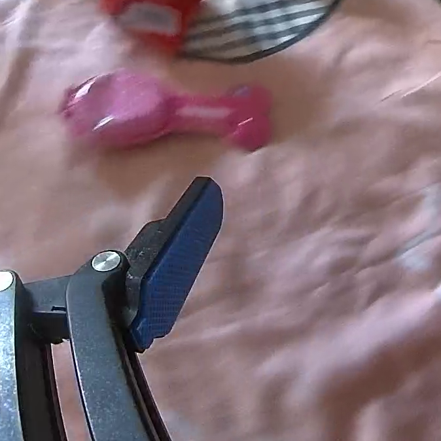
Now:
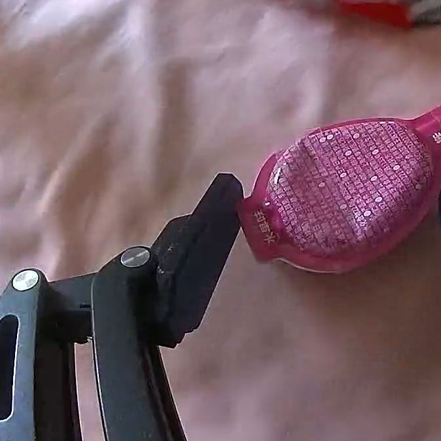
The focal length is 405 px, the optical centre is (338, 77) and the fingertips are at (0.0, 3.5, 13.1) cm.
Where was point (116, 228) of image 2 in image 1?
out of view
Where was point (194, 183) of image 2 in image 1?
[11, 128]
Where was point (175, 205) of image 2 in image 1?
out of view
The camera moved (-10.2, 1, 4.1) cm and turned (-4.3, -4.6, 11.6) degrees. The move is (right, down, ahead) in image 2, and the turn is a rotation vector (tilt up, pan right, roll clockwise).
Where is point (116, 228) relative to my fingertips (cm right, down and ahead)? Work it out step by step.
Match in image 1: out of view, so can't triangulate
Depth by eye: about 12.1 cm
Right of the camera: about -7.9 cm
Down from the camera: about 5.4 cm
Offset = (right, down, depth) - fingertips = (-7.9, 5.4, 12.1) - (0.0, 3.5, 13.1) = (-7.9, 1.9, -1.0) cm
Between the fingers? no
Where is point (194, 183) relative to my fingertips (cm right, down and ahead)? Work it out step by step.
Match in image 1: (11, 128)
Lens distortion: too large to triangulate
Depth by eye: about 13.2 cm
Right of the camera: about -5.0 cm
Down from the camera: about 3.7 cm
Offset = (right, down, depth) - fingertips = (-5.0, 3.7, 13.2) - (0.0, 3.5, 13.1) = (-5.0, 0.2, 0.1) cm
Between the fingers? maybe
